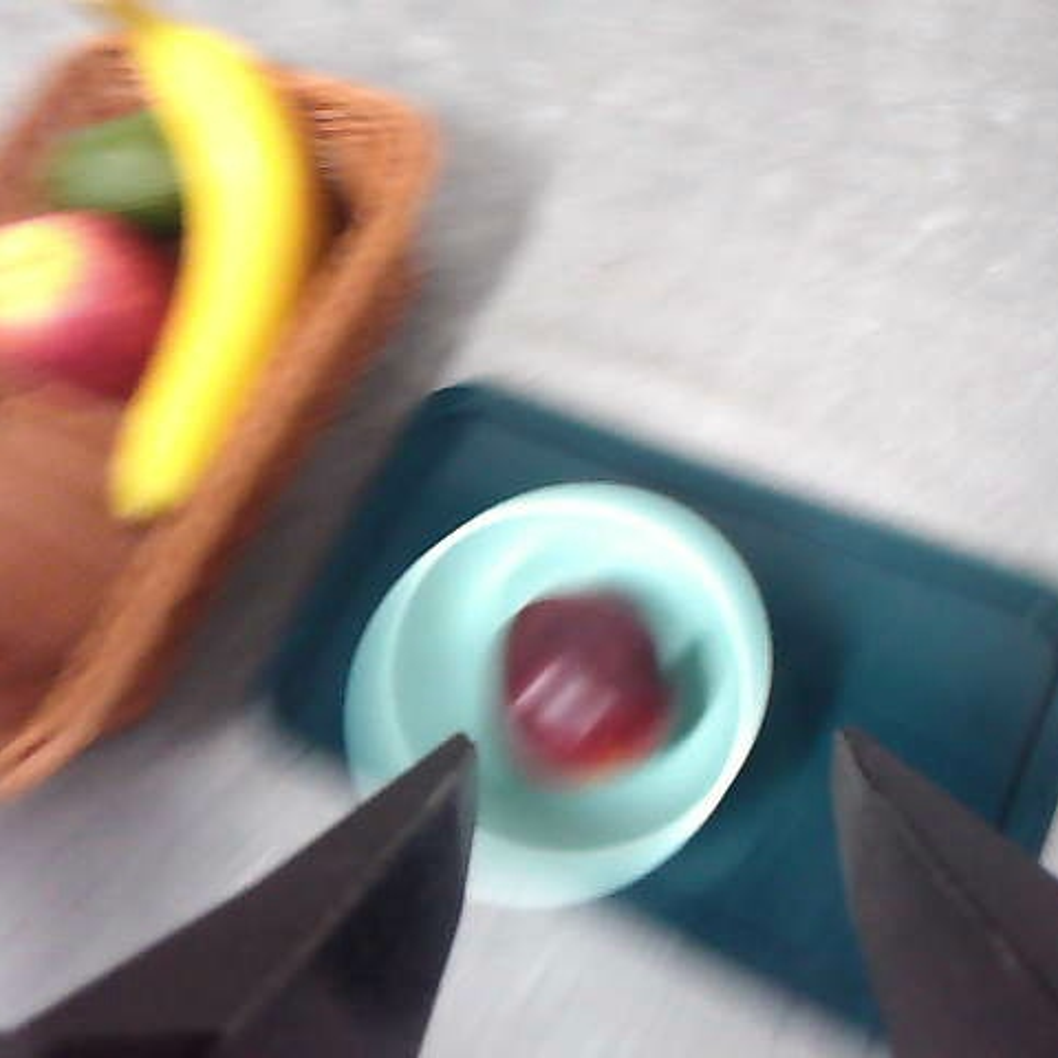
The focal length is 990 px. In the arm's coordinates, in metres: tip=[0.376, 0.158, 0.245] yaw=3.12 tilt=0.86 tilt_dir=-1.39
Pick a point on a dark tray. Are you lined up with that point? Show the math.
Dark tray: pixel (953, 655)
Spot straight below the gripper: (797, 921)
Offset right in the picture: about 0.056 m
Offset up in the picture: about 0.080 m
Picture right, in the arm's axes = (cos(yaw), sin(yaw)) = (cos(3.12), sin(3.12)) = (-1.000, 0.022)
Picture up, in the arm's axes = (-sin(yaw), cos(yaw)) = (-0.022, -1.000)
Move = offset right * picture right + offset up * picture up = 0.056 * (-1.000, 0.022) + 0.080 * (-0.022, -1.000) = (-0.058, -0.079) m
New position = tip + move = (0.376, 0.158) + (-0.058, -0.079) = (0.318, 0.079) m
Distance to move = sqrt((-0.058)^2 + (-0.079)^2) = 0.098 m
Lined up (within 0.02 m)? 0.098 >= 0.02, so no
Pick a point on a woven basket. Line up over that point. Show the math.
Woven basket: pixel (67, 607)
Spot straight below the gripper: (797, 921)
Offset right in the picture: about -0.273 m
Offset up in the picture: about 0.112 m
Picture right, in the arm's axes = (cos(yaw), sin(yaw)) = (cos(3.12), sin(3.12)) = (-1.000, 0.022)
Picture up, in the arm's axes = (-sin(yaw), cos(yaw)) = (-0.022, -1.000)
Move = offset right * picture right + offset up * picture up = -0.273 * (-1.000, 0.022) + 0.112 * (-0.022, -1.000) = (0.271, -0.118) m
New position = tip + move = (0.376, 0.158) + (0.271, -0.118) = (0.647, 0.040) m
Distance to move = sqrt(0.271^2 + (-0.118)^2) = 0.296 m
Lined up already (within 0.02 m)? 0.296 >= 0.02, so no
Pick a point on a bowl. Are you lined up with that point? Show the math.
Bowl: pixel (552, 847)
Spot straight below the gripper: (797, 921)
Offset right in the picture: about -0.065 m
Offset up in the picture: about 0.016 m
Picture right, in the arm's axes = (cos(yaw), sin(yaw)) = (cos(3.12), sin(3.12)) = (-1.000, 0.022)
Picture up, in the arm's axes = (-sin(yaw), cos(yaw)) = (-0.022, -1.000)
Move = offset right * picture right + offset up * picture up = -0.065 * (-1.000, 0.022) + 0.016 * (-0.022, -1.000) = (0.065, -0.017) m
New position = tip + move = (0.376, 0.158) + (0.065, -0.017) = (0.441, 0.141) m
Distance to move = sqrt(0.065^2 + (-0.017)^2) = 0.067 m
Lined up (within 0.02 m)? 0.067 >= 0.02, so no
